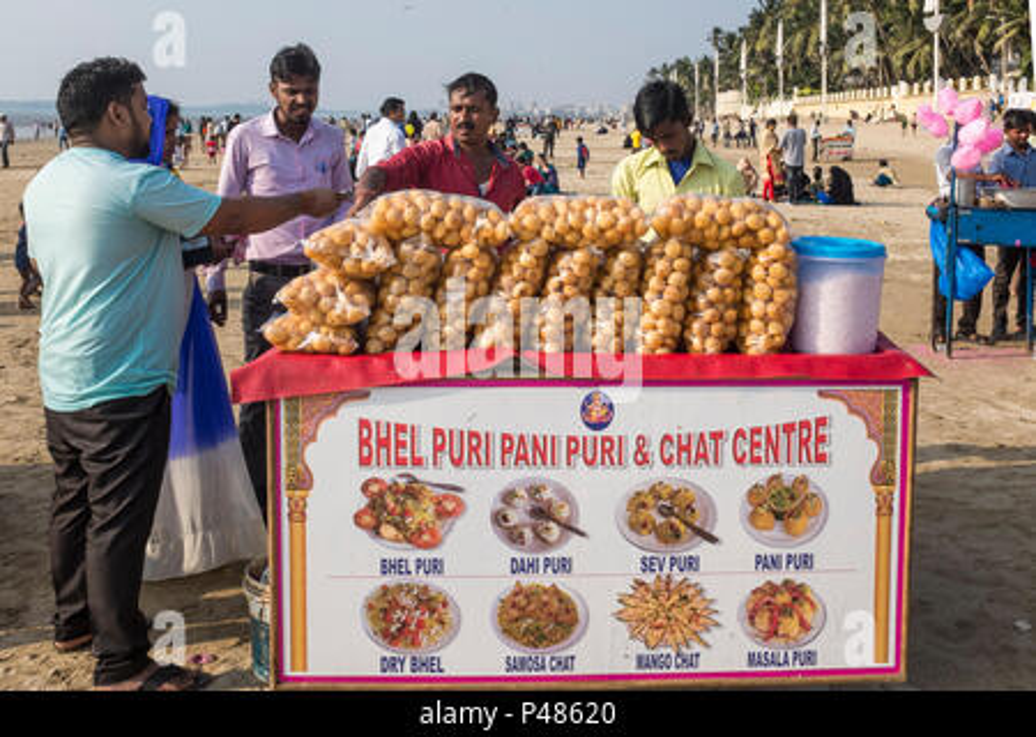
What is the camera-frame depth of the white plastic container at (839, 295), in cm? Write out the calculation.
Edge pixels: (836, 236), (836, 354)
Actual size across the line of sight ≈ 34.5 cm
Apparent size = 354 − 236 = 118 px
Focal length ≈ 1010 px
Distance = focal length × actual size ÷ apparent size = 1010 × 34.5 ÷ 118 = 295.3 cm
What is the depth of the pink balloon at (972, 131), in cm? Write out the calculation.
Edge pixels: (958, 140), (990, 122)
Actual size across the line of sight ≈ 24.8 cm
Apparent size = √((990 − 958)² + (140 − 122)²) = 37 px
Distance = focal length × actual size ÷ apparent size = 1010 × 24.8 ÷ 37 = 677.0 cm
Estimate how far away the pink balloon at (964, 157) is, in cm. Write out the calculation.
Edge pixels: (950, 159), (981, 159)
Actual size across the line of sight ≈ 21.8 cm
Apparent size = 981 − 950 = 31 px
Distance = focal length × actual size ÷ apparent size = 1010 × 21.8 ÷ 31 = 710.3 cm
